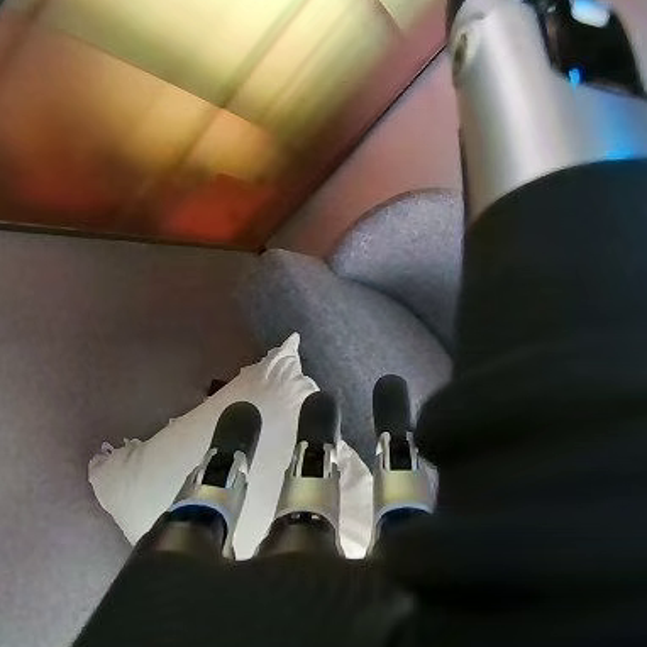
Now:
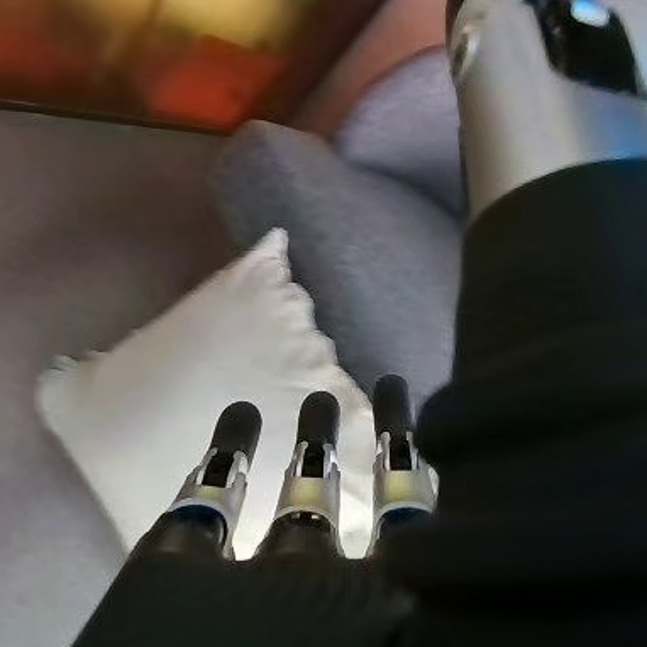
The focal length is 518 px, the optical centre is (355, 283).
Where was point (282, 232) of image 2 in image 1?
[295, 335]
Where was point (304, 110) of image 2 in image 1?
[290, 229]
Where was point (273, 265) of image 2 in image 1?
[292, 361]
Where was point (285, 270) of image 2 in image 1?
[299, 365]
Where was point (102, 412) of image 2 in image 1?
[149, 488]
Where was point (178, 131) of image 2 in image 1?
[187, 248]
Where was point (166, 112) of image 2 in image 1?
[178, 233]
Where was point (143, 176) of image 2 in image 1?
[161, 288]
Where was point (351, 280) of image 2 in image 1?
[353, 374]
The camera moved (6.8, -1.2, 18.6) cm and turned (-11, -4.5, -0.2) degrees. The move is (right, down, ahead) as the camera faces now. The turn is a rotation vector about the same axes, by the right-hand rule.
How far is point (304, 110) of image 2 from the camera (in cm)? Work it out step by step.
Same point in image 1: (290, 229)
Lens distortion: small
With the camera's turn undone = (290, 229) rotated by (11, 4.5, 0.2) degrees = (330, 126)
Disparity in x = 330 − 304 = 26 px
Pixels from centre = 330 − 355 = -25 px
Depth = (focal length × move right − pixels from centre × move ahead) ÷ disparity = (518 × 6.8 − (-25) × 18.6) ÷ 26 = (3522.4 − (-465)) ÷ 26 = 3987.4 ÷ 26 = 153.4 cm
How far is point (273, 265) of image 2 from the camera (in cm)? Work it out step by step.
Same point in image 1: (292, 361)
Lens distortion: small
With the camera's turn undone = (292, 361) rotated by (11, 4.5, 0.2) degrees = (333, 261)
Disparity in x = 333 − 273 = 60 px
Pixels from centre = 333 − 355 = -22 px
Depth = (focal length × move right − pixels from centre × move ahead) ÷ disparity = (518 × 6.8 − (-22) × 18.6) ÷ 60 = (3522.4 − (-409.2)) ÷ 60 = 3931.6 ÷ 60 = 65.5 cm
